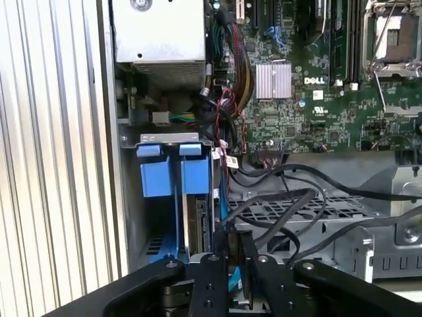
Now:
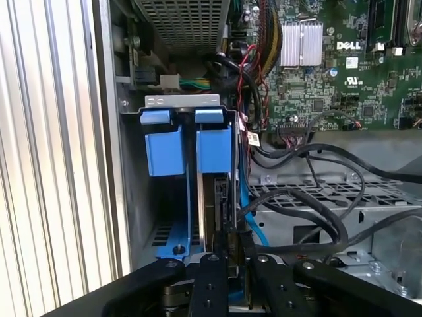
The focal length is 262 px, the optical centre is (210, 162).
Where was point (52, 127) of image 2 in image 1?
[58, 151]
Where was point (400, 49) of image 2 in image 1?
[356, 84]
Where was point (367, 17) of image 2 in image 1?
[329, 57]
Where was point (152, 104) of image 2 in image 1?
[146, 140]
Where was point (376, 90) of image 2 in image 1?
[339, 118]
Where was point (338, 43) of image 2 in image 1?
[305, 78]
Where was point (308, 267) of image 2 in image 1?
on the gripper
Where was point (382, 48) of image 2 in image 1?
[341, 84]
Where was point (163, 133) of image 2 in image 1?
[155, 163]
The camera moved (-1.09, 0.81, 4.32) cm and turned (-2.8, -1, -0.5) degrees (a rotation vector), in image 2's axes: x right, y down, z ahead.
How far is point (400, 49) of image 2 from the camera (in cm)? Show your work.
In image 1: (356, 84)
Lens distortion: small
Corrected for the turn = (356, 84) rotated by (2.8, 1, 0.5) degrees = (365, 70)
Parallax in x = 365 - 400 = -35 px
Pixels from centre = 365 - 210 = 155 px
Depth = (focal length × move right - pixels from centre × move ahead) / parallax = (262 × (-1.09) - 155 × 4.32) / (-35) = (-285.58 - 669.6) / (-35) = -955.18 / (-35) = 27.3 cm
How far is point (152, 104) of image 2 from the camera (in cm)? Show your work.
In image 1: (146, 140)
Lens distortion: small
Corrected for the turn = (146, 140) rotated by (2.8, 1, 0.5) degrees = (151, 127)
Parallax in y = 127 - 104 = 23 px
Pixels from centre = 127 - 162 = -35 px
Depth = (focal length × move down - pixels from centre × move ahead) / parallax = (262 × 0.81 - (-35) × 4.32) / 23 = (212.22 - (-151.2)) / 23 = 363.42 / 23 = 15.8 cm
